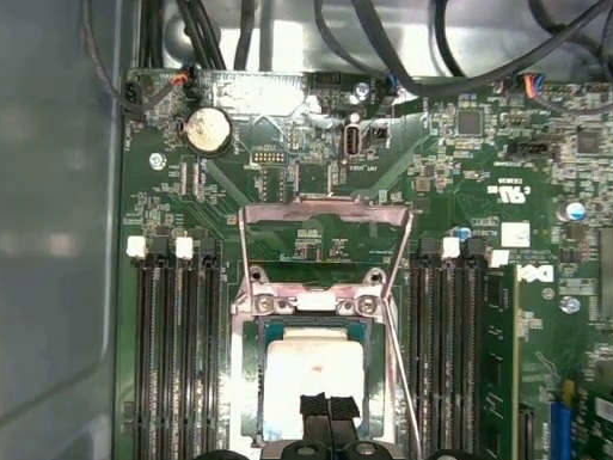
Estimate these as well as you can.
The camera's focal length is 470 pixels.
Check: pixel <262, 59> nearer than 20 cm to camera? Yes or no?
no
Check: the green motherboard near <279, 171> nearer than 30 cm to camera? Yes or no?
yes
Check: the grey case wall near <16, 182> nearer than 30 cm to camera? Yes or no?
yes
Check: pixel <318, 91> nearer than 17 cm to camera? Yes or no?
no
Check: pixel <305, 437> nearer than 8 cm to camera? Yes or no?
no
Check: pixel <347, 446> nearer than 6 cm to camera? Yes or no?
no
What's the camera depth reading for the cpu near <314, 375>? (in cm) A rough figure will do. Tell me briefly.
21 cm, roughly.
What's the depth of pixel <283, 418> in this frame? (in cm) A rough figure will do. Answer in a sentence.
It's 21 cm away.
